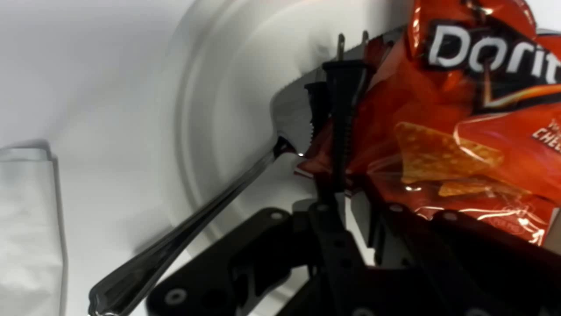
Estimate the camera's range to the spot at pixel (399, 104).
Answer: about 15.4 centimetres
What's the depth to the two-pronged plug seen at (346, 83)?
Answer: about 15.2 centimetres
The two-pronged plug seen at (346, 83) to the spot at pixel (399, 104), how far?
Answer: about 2.7 centimetres
